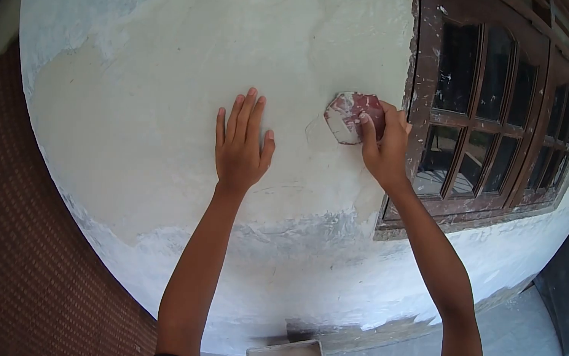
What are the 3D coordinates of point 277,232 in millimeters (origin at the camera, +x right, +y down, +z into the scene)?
(-17, 124, 521)

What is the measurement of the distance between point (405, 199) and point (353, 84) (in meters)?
0.201

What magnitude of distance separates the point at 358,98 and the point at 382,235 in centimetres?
37.3

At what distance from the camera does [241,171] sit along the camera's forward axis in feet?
1.250

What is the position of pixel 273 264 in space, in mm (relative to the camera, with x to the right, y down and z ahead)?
(-31, 225, 585)

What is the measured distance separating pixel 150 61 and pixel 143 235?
449 mm

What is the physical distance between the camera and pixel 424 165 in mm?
3470

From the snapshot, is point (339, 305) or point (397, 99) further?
point (339, 305)

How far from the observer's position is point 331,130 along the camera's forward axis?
0.390 metres

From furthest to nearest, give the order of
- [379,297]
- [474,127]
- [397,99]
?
[379,297] > [474,127] > [397,99]

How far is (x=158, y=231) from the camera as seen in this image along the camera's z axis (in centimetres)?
52.9

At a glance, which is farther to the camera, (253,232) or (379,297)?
(379,297)

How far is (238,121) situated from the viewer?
354 millimetres

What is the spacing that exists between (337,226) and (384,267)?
0.260 meters

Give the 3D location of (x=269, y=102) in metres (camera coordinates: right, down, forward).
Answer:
(-0.025, -0.122, 0.363)

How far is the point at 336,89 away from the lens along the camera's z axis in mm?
350

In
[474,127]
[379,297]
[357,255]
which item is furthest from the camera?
[379,297]

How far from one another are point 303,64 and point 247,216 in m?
0.324

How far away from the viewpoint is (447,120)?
1.316 feet

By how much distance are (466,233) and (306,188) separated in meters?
0.539

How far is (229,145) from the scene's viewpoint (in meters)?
0.376

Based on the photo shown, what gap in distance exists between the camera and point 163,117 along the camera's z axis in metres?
0.374
